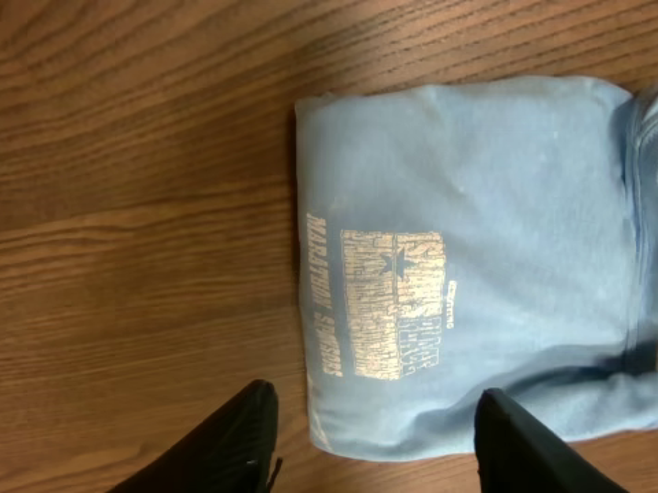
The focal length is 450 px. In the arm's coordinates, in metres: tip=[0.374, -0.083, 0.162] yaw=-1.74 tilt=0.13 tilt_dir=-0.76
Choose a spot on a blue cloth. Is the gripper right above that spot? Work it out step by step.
Blue cloth: pixel (490, 234)
Spot straight below the gripper: (359, 232)
Offset right in the image: about 0.066 m
Offset up in the image: about -0.006 m
Image right, in the arm's axes = (cos(yaw), sin(yaw)) = (cos(-1.74), sin(-1.74)) = (-0.168, -0.986)
Image up, in the arm's axes = (-sin(yaw), cos(yaw)) = (0.986, -0.168)
Move = offset right * image right + offset up * image up = 0.066 * (-0.168, -0.986) + (-0.006) * (0.986, -0.168) = (-0.017, -0.064) m
Target = tip + move = (0.374, -0.083) + (-0.017, -0.064) = (0.357, -0.147) m
Distance to move = sqrt((-0.017)^2 + (-0.064)^2) = 0.066 m
Lined up (within 0.02 m)? 0.066 >= 0.02, so no
